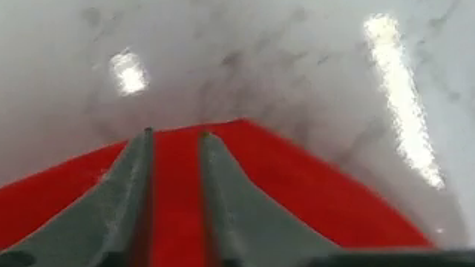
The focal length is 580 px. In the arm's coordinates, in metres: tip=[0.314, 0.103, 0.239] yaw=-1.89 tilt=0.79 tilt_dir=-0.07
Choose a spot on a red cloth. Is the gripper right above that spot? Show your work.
Red cloth: pixel (309, 186)
Going straight down, the gripper lands at: (265, 64)
Offset right in the image ≈ 0.030 m
Offset up in the image ≈ -0.073 m
Image right, in the arm's axes = (cos(yaw), sin(yaw)) = (cos(-1.89), sin(-1.89)) = (-0.314, -0.949)
Image up, in the arm's axes = (-sin(yaw), cos(yaw)) = (0.949, -0.314)
Move = offset right × image right + offset up × image up = 0.030 × (-0.314, -0.949) + (-0.073) × (0.949, -0.314) = (-0.079, -0.006) m
New position = tip + move = (0.314, 0.103) + (-0.079, -0.006) = (0.235, 0.097) m
Length of the move = √((-0.079)² + (-0.006)²) = 0.079 m
Lined up (within 0.02 m)? 0.079 ≥ 0.02, so no
